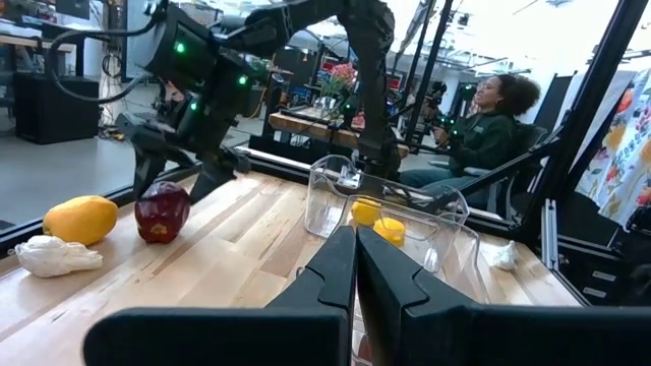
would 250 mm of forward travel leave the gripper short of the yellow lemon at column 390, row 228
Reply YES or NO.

YES

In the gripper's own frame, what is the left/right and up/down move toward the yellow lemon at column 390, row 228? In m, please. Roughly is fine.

right: 0.09, down: 0.20

